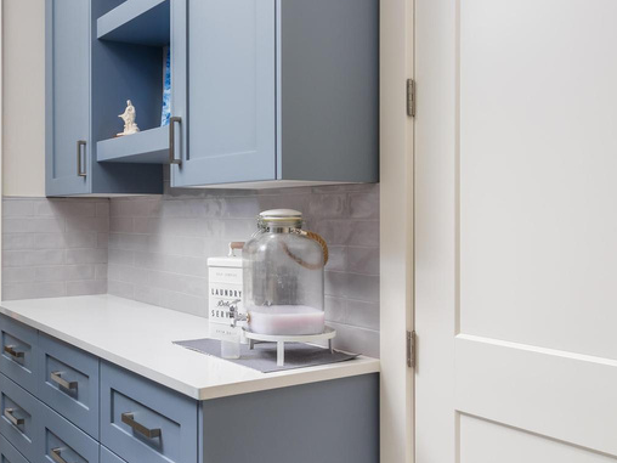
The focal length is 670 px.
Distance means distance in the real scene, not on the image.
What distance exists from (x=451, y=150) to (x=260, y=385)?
69 centimetres

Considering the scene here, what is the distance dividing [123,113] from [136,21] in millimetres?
403

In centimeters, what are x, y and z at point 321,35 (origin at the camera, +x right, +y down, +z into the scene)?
(2, -47, 163)

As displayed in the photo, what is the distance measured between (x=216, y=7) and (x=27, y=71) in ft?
4.43

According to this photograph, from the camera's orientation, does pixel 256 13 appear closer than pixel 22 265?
Yes

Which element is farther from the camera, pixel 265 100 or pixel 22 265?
pixel 22 265

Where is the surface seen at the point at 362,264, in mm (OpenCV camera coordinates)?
(132, 86, 1816)

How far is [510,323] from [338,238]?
53 centimetres

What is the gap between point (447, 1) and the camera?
5.30 ft

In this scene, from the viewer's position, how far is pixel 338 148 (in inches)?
65.6

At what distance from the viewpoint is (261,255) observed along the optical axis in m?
1.80

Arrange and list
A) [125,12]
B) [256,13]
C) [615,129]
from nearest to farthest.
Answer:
1. [615,129]
2. [256,13]
3. [125,12]

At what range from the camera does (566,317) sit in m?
1.43

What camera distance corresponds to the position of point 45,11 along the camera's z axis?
272 cm

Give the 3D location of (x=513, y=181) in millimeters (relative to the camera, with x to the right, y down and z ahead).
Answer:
(416, -105, 1509)

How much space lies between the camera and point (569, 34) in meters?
1.42

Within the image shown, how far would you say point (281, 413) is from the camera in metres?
1.55

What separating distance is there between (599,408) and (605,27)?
2.33 feet

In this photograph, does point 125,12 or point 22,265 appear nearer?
point 125,12

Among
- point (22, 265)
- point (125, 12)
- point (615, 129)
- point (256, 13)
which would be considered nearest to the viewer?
point (615, 129)

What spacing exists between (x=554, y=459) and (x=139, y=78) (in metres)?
1.89

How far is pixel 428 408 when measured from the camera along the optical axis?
1672 millimetres

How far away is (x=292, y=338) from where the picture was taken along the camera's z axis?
166cm
